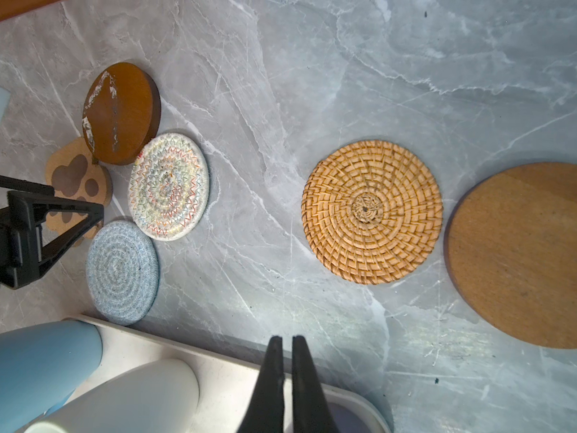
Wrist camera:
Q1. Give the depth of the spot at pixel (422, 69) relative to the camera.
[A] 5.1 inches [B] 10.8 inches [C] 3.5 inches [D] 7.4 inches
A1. D

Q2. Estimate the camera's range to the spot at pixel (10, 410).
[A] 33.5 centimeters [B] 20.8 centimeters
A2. B

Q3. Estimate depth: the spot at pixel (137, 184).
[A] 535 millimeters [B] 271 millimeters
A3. B

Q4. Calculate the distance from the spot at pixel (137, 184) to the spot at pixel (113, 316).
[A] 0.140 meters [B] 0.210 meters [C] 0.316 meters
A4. A

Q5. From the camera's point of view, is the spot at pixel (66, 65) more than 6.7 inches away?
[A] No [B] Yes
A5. B

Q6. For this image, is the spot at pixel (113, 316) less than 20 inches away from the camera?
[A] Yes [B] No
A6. A

